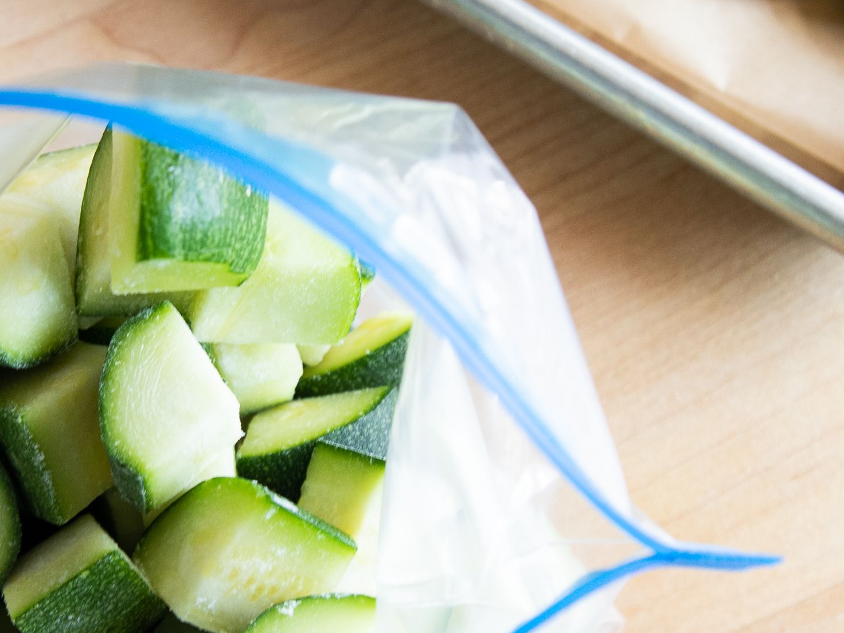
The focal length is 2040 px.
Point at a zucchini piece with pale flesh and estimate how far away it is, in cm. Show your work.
Location: (239, 554)
Edges: (135, 561), (355, 546)
Apparent size = √((355 − 135)² + (561 − 546)²) = 221 px
Physical size ≈ 3.3 cm
Depth = focal length × physical size ÷ apparent size = 2040 × 3.3 ÷ 221 = 30.5 cm
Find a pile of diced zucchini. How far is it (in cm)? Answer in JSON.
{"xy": [73, 513], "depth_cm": 32.6}
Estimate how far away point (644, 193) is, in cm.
39.2
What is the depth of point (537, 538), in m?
0.310
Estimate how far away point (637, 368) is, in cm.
38.9
